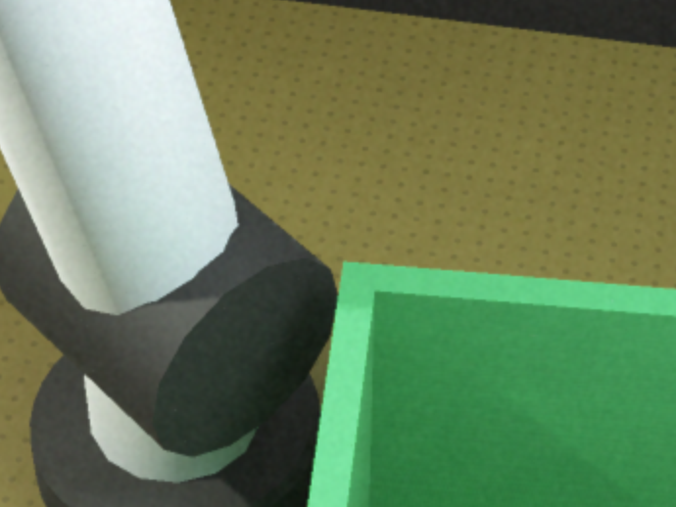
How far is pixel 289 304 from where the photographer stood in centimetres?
89.2

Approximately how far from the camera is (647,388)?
88.6 centimetres

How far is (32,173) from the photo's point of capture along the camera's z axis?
0.802 metres

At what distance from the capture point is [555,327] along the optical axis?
2.834ft

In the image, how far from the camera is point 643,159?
45.08 inches

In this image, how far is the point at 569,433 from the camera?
0.914m

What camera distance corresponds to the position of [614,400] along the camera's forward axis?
2.934 ft

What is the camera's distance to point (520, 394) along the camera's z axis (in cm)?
89.8
